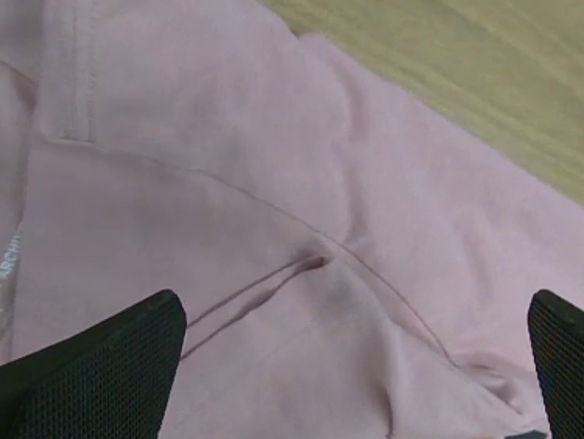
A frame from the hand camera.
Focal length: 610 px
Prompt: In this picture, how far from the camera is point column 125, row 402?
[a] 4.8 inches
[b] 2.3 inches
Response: a

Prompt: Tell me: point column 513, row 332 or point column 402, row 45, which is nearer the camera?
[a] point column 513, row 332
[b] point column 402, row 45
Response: b

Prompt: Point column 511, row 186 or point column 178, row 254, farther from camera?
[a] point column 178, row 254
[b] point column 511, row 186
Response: b

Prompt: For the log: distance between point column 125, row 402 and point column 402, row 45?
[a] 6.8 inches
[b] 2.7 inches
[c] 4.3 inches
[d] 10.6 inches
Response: a

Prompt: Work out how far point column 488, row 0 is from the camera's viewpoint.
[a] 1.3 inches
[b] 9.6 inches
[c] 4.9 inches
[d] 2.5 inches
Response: b

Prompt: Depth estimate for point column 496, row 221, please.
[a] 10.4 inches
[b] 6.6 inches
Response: a

